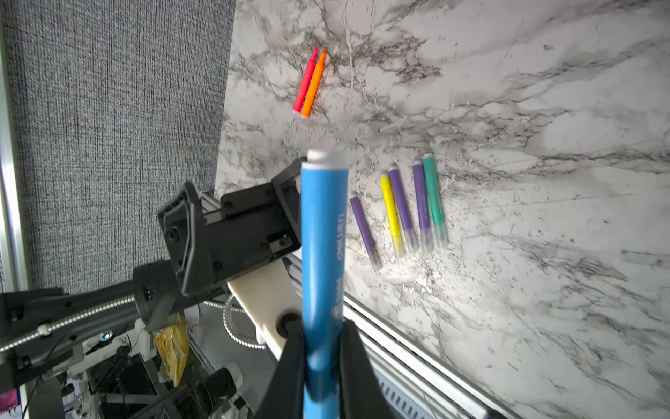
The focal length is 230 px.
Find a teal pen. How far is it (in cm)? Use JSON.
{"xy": [429, 157], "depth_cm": 34.6}
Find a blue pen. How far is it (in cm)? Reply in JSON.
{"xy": [324, 172], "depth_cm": 6.7}
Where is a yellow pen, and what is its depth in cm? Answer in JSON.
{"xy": [385, 181], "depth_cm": 38.9}
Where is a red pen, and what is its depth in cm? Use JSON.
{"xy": [312, 61], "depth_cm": 45.7}
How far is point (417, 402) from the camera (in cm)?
40.1
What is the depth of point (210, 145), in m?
0.74
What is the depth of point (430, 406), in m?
0.39
